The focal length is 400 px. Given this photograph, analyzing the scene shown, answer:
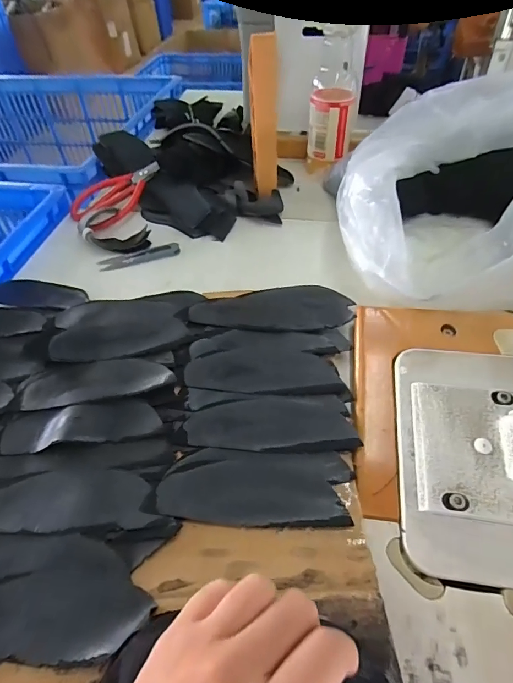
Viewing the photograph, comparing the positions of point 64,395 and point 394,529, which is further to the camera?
point 64,395

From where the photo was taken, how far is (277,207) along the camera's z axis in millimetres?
560

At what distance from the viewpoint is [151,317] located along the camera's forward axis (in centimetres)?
42.2

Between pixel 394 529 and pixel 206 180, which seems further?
pixel 206 180

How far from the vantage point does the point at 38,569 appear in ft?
0.892

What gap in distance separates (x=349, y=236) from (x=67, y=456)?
34.1 centimetres

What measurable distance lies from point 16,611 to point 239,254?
1.292 feet

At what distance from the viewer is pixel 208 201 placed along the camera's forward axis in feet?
1.779

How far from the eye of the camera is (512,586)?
10.31 inches

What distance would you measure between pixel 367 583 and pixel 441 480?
0.087 meters

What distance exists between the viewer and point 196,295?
1.477 feet

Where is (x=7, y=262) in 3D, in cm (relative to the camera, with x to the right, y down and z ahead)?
(-31.0, -9.8, 50.3)

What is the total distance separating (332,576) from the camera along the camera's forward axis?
263 millimetres

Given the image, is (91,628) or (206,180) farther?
(206,180)

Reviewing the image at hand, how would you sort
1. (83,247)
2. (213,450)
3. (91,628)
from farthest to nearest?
(83,247) > (213,450) > (91,628)

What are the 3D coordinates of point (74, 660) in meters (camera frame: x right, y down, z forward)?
(-0.107, 0.187, 0.237)

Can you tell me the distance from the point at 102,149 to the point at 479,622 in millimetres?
715

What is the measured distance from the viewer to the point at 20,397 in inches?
14.29

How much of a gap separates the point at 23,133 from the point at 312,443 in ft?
4.117

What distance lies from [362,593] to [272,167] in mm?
495

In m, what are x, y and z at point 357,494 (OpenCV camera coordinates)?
(0.075, 0.113, 0.298)

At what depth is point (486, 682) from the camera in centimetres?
23.2

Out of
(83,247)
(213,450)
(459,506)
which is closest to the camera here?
(459,506)
